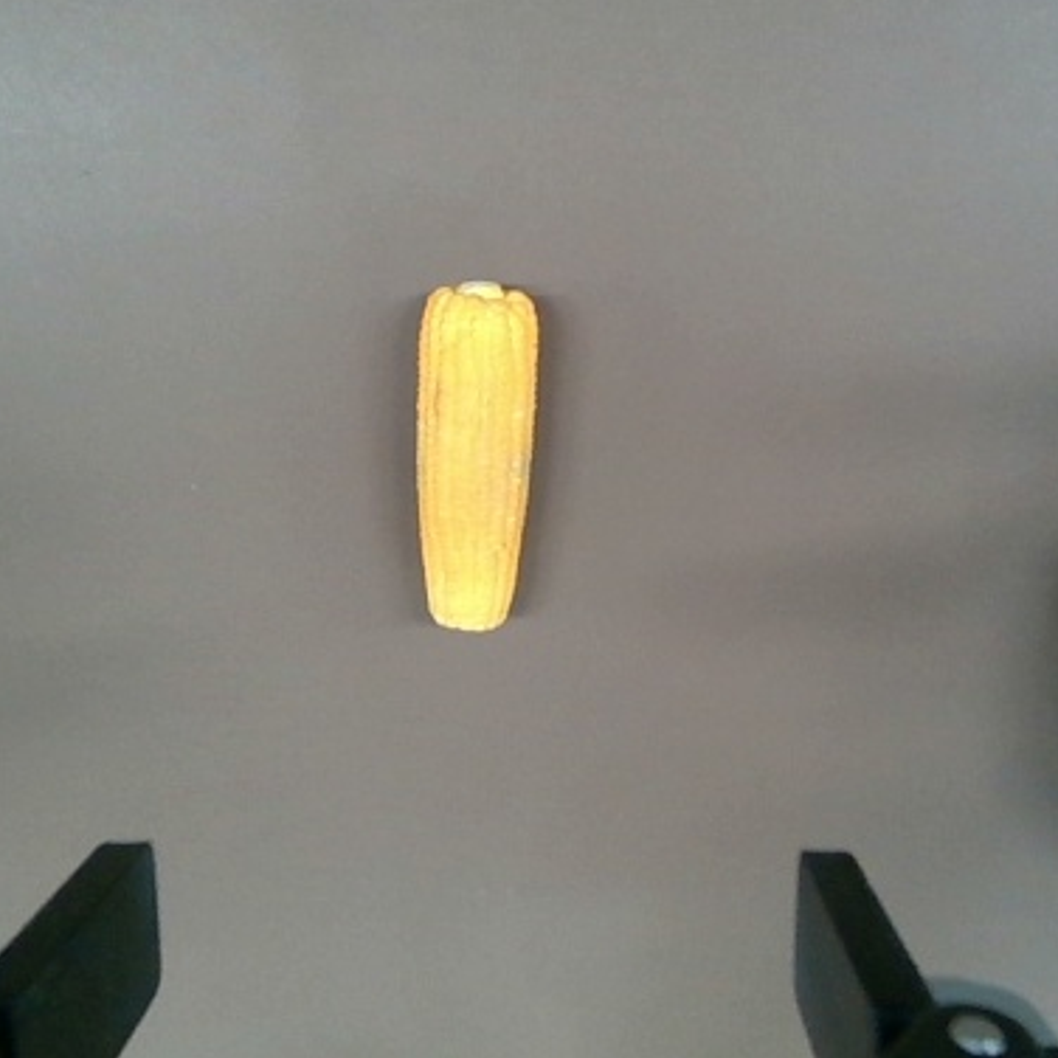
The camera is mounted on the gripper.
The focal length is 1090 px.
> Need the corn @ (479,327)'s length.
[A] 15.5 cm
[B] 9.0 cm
[A] 15.5 cm
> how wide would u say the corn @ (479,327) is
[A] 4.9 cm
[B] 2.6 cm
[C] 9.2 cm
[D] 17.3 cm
[A] 4.9 cm
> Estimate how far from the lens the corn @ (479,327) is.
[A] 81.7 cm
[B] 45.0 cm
[B] 45.0 cm
